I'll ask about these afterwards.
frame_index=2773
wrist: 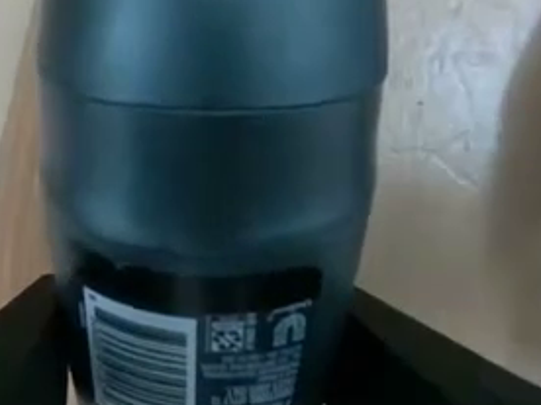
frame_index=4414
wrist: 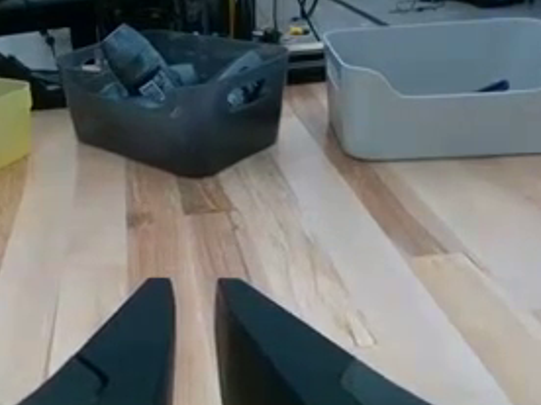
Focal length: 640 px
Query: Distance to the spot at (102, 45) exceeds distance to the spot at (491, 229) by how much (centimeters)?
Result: 13.1 centimetres.
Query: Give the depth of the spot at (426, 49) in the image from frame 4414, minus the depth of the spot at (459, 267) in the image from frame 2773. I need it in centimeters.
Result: 53.9 centimetres.
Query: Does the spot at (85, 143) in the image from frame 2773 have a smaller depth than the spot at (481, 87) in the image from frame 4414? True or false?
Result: True.
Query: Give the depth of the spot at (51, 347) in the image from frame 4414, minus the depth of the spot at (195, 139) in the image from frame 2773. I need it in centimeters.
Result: 27.8 centimetres.
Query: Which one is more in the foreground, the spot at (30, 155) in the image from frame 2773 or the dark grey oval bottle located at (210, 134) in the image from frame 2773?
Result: The dark grey oval bottle located at (210, 134) in the image from frame 2773.
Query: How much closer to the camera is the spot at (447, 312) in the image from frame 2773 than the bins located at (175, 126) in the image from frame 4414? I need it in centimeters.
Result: 39.4 centimetres.
